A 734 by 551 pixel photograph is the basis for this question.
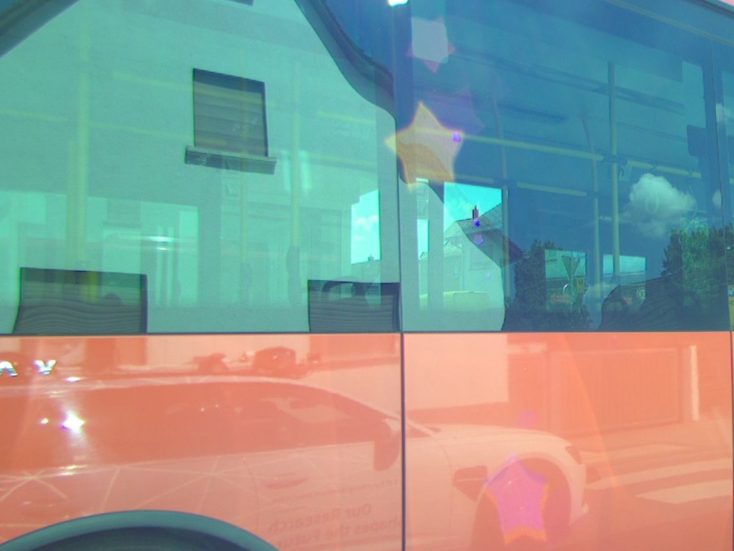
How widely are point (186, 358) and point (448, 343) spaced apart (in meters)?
0.76

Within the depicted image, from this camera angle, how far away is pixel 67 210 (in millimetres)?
1798

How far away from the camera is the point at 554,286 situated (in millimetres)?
2346

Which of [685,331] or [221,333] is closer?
[221,333]

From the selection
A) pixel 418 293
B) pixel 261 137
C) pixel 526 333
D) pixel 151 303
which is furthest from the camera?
pixel 526 333

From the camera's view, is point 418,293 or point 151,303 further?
point 418,293

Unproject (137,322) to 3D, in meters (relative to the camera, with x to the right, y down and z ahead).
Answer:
(-0.53, 0.11, 1.79)

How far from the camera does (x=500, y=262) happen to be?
226 cm

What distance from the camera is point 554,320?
2.32m

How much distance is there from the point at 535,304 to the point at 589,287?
0.24 meters

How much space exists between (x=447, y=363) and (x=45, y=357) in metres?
1.04

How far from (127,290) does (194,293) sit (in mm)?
151

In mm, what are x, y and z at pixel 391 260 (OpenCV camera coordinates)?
(76, -41, 2098)

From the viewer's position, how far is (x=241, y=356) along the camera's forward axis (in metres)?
1.83

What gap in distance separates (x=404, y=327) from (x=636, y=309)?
97 centimetres

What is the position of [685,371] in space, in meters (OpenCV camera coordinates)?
(1.25, 0.36, 2.58)

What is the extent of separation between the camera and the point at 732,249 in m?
2.68

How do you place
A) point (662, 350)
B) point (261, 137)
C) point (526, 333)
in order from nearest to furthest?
point (261, 137)
point (526, 333)
point (662, 350)

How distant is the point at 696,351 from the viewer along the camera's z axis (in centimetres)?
262

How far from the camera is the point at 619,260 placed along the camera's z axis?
2.40 m

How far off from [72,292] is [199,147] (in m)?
0.47

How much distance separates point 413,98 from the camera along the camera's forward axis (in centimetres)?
221
